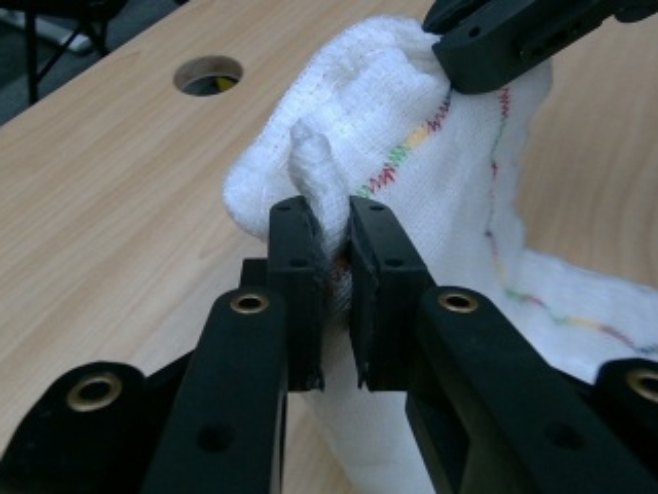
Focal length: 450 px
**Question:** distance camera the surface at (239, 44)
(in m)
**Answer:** 0.334 meters or so.

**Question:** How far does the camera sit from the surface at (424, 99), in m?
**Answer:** Estimated at 0.131 meters.

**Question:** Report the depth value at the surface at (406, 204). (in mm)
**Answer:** Looks like 119 millimeters.

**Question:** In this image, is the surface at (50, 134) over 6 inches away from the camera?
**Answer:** yep

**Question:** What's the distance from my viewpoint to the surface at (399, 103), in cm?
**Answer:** It's roughly 12.5 centimeters from the lens.

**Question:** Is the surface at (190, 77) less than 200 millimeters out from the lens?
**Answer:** nope

